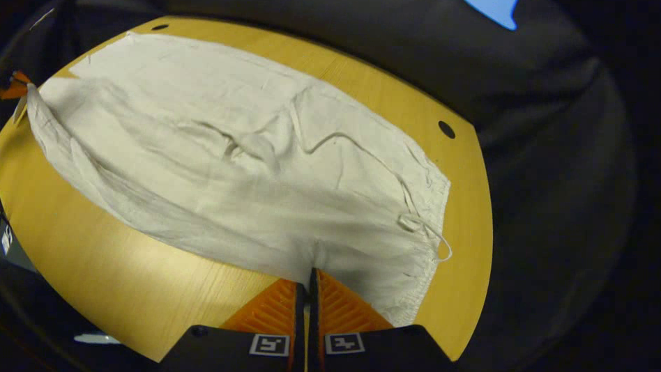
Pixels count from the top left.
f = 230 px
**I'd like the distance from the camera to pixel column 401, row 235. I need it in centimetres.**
23.9 centimetres

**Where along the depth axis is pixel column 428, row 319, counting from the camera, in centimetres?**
20.6 centimetres

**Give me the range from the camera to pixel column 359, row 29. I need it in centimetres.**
36.1 centimetres

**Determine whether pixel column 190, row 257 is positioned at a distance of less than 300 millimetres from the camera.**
yes

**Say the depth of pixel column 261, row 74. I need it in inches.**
11.5 inches

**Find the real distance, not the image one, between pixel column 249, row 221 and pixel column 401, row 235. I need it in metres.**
0.164 metres

